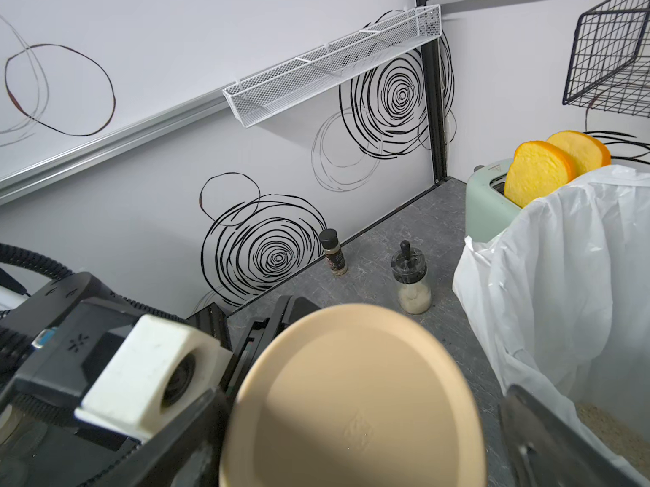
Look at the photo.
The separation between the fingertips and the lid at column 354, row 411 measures 1.0 cm.
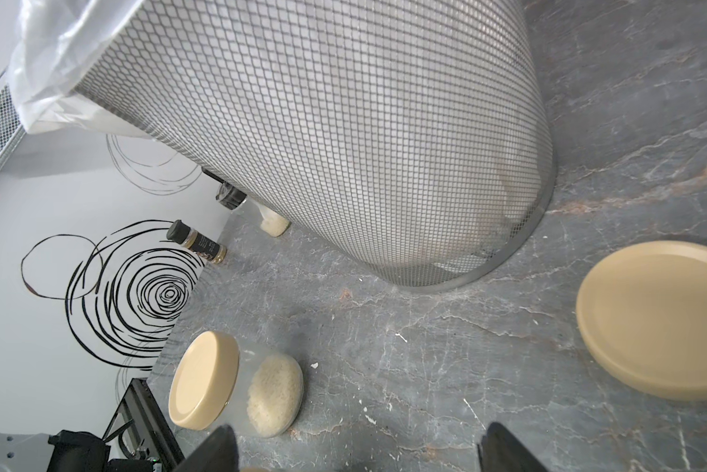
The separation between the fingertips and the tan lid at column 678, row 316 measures 19.2 cm.
